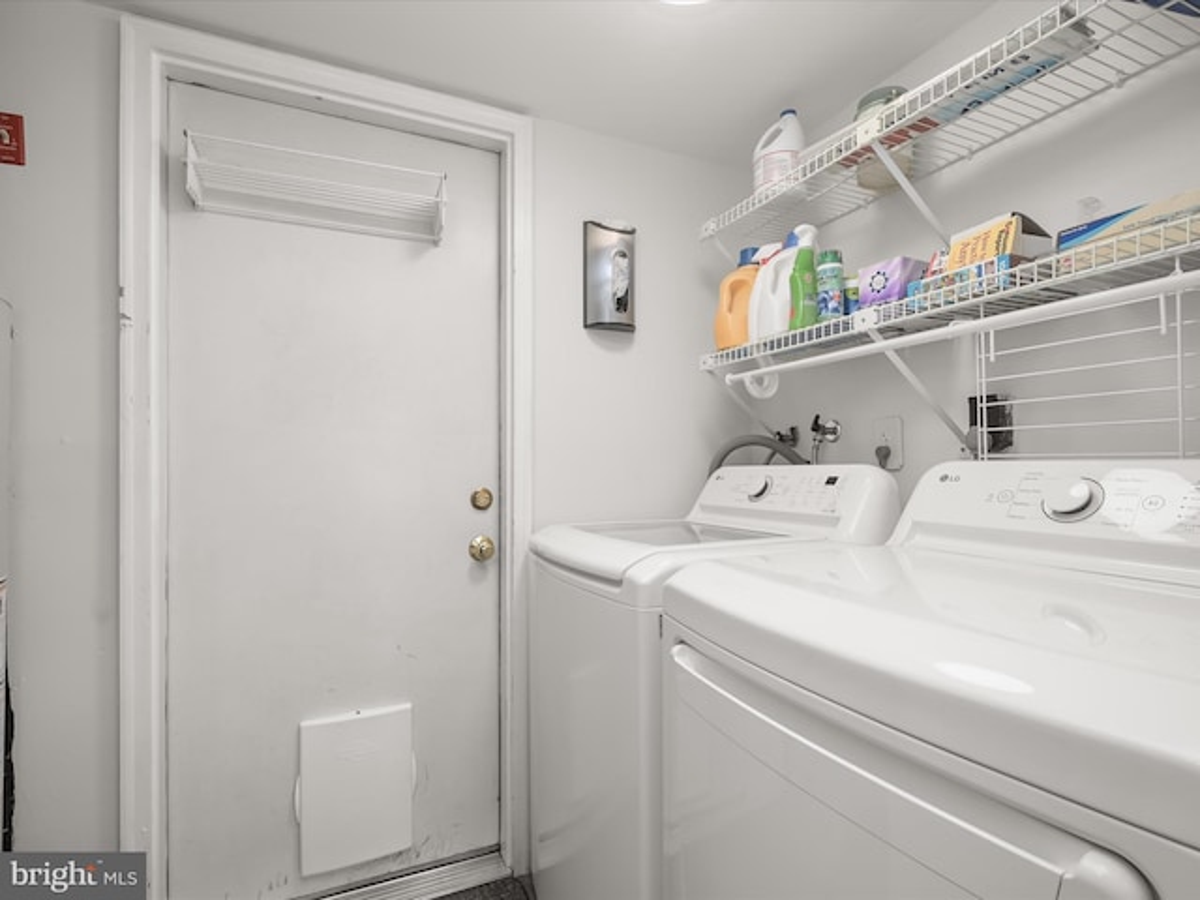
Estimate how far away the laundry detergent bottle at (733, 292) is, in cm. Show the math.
Edge pixels: (744, 248), (728, 349)
True size ≈ 33.0 cm
Size in the image = √((744 - 728)² + (349 - 248)²) = 102 px
Focal length ≈ 580 px
Depth = focal length · true size / size in the image = 580 · 33.0 / 102 = 187.6 cm
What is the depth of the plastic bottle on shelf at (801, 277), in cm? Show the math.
Edge pixels: (803, 224), (803, 328)
True size ≈ 28.8 cm
Size in the image = 328 - 224 = 104 px
Depth = focal length · true size / size in the image = 580 · 28.8 / 104 = 160.6 cm
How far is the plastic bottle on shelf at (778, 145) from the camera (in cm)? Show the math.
Edge pixels: (794, 109), (755, 192)
True size ≈ 26.7 cm
Size in the image = √((794 - 755)² + (192 - 109)²) = 92 px
Depth = focal length · true size / size in the image = 580 · 26.7 / 92 = 168.3 cm
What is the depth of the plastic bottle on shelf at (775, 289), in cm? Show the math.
Edge pixels: (779, 248), (770, 338)
True size ≈ 26.6 cm
Size in the image = √((779 - 770)² + (338 - 248)²) = 90 px
Depth = focal length · true size / size in the image = 580 · 26.6 / 90 = 171.4 cm
